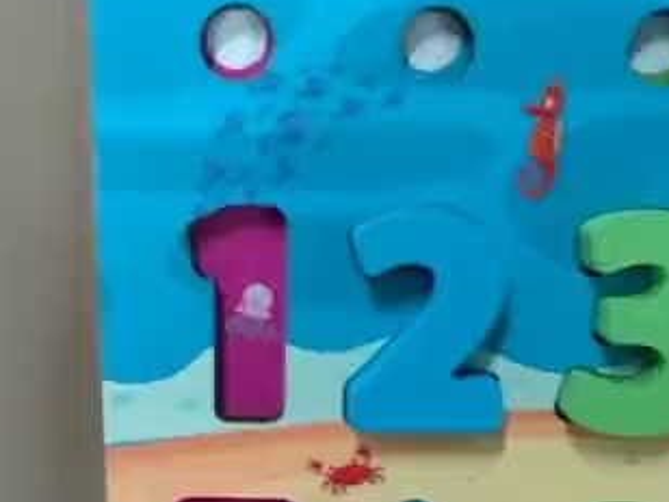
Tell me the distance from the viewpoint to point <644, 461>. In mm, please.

approximately 151 mm

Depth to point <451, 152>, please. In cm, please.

approximately 14.2 cm

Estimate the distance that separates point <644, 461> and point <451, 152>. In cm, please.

approximately 6.6 cm

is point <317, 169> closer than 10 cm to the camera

no

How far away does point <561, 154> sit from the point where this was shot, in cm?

approximately 14.3 cm

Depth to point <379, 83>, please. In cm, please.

approximately 14.0 cm

